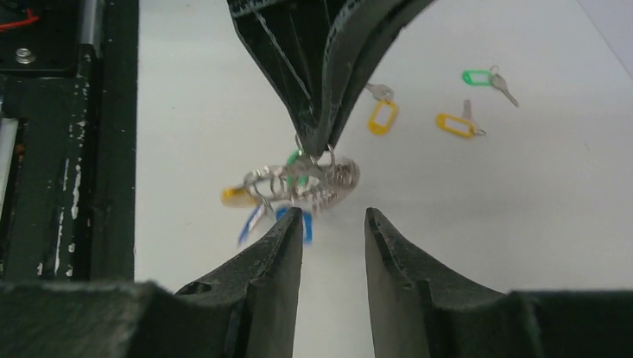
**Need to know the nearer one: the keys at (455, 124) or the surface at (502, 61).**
The keys at (455, 124)

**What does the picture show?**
A robot's wrist camera looks past dark gripper fingers at a pale table, where another dark gripper hangs over a blurry bunch of keys and colored tags, with more tagged keys lying beyond.

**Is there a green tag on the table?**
Yes, a green tag is attached to a key near the top right.

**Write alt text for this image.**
Dark robot grippers above a pale table with keys and colorful key tags.

